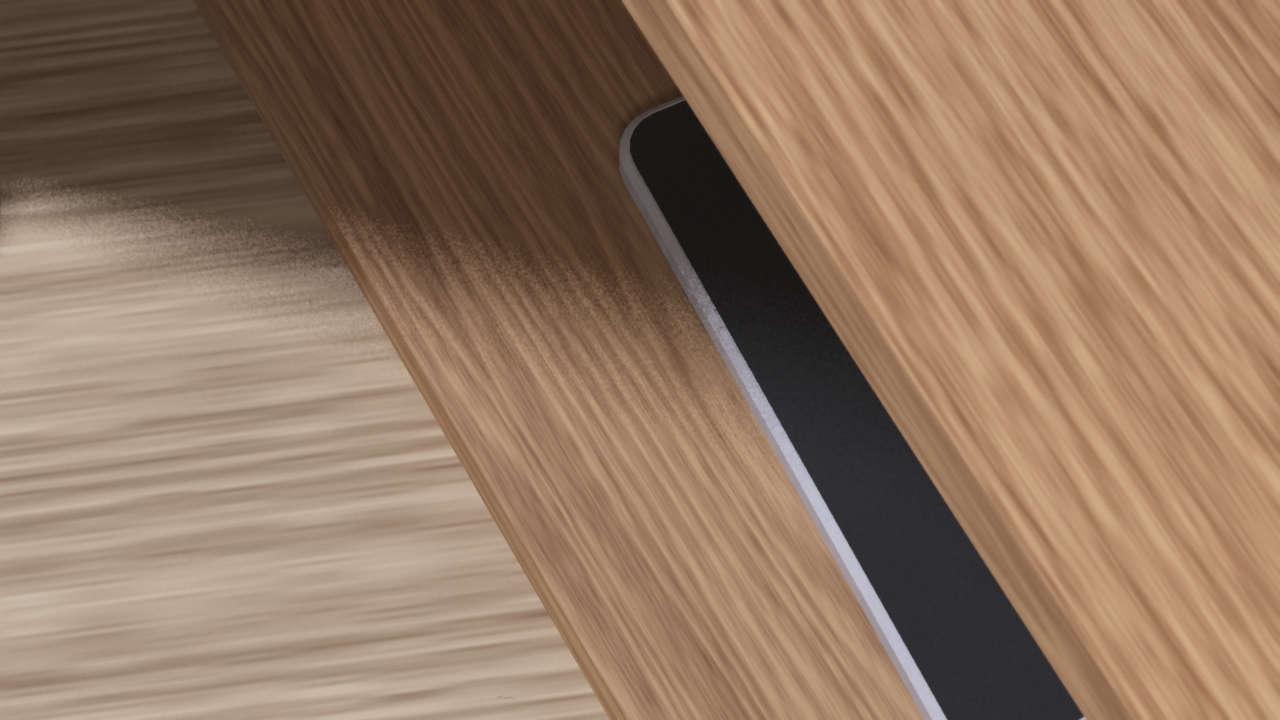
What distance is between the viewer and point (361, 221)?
2.282 ft

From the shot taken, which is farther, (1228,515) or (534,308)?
(534,308)

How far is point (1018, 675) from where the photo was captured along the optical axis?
644mm

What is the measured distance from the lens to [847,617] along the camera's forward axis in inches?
25.89

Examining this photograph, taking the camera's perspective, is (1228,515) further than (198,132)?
No

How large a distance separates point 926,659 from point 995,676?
0.013 m

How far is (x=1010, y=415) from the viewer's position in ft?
1.313

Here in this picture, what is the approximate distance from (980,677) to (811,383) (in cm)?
6.7

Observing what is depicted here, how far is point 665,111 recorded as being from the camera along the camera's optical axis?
0.698 m

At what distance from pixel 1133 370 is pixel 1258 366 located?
0.014 metres

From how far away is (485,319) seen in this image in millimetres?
686

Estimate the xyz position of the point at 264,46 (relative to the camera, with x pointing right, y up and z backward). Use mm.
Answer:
(-76, 63, -714)

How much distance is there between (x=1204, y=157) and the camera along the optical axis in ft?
1.366

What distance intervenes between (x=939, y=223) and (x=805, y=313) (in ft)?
0.873

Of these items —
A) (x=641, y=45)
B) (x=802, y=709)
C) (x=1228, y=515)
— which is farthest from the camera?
(x=641, y=45)

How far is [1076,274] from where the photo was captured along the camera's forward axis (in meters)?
0.409

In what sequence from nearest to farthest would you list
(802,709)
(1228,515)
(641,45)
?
(1228,515), (802,709), (641,45)

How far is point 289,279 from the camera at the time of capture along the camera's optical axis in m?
0.706

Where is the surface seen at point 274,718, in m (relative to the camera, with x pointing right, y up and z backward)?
(-0.068, -0.067, -0.663)

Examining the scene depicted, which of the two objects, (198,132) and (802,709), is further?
(198,132)

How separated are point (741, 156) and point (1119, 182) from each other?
0.045 m

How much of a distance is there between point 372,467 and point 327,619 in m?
0.033

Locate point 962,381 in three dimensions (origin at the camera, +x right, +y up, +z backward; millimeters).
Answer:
(37, -2, -402)
